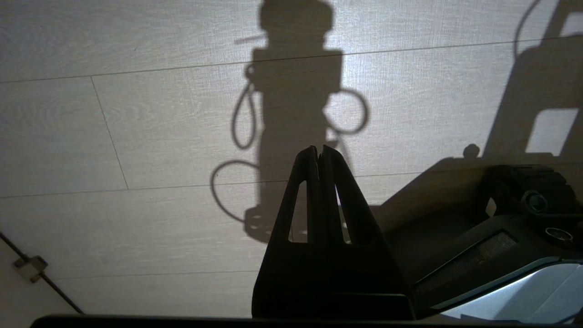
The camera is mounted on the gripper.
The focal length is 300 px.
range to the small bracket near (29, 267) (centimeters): 57.8
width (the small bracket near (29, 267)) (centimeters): 4.9
